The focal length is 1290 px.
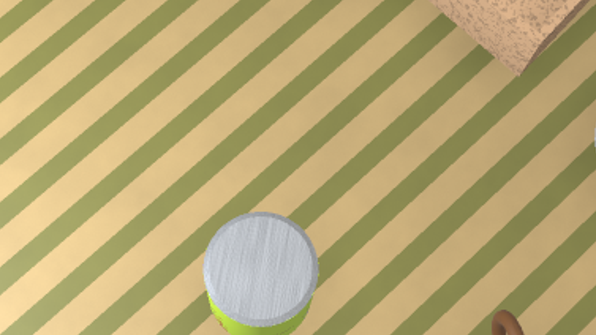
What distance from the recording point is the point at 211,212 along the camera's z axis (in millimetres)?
950

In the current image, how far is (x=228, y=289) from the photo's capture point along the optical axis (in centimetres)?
82.6

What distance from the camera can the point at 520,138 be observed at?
3.184 ft

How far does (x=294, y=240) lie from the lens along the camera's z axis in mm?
835

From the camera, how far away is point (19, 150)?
0.956 m

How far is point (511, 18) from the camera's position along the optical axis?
91.3 cm

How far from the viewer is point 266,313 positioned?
0.823 meters

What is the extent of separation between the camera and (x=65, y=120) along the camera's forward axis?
0.962 m

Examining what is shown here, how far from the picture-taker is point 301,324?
3.060 feet
